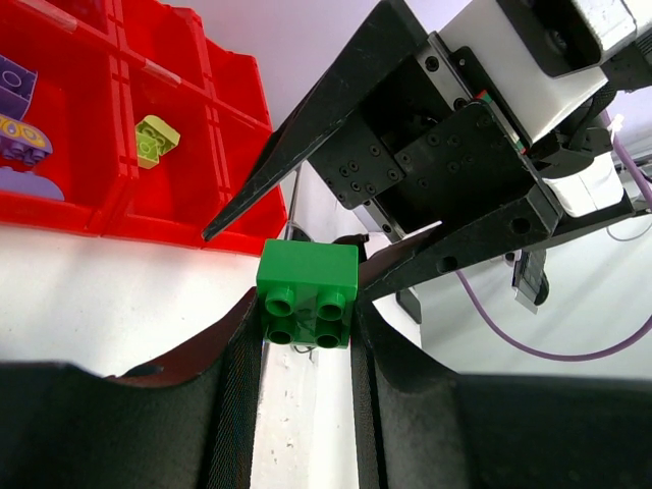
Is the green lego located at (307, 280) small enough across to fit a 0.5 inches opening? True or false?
false
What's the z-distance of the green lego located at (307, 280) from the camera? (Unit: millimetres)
Estimated at 119 millimetres.
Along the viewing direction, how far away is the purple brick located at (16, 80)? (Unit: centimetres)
It's 33.3 centimetres away.
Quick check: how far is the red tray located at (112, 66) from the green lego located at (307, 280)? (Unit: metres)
It comes to 0.373 metres.
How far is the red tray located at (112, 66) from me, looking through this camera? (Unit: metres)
0.378 metres or so.
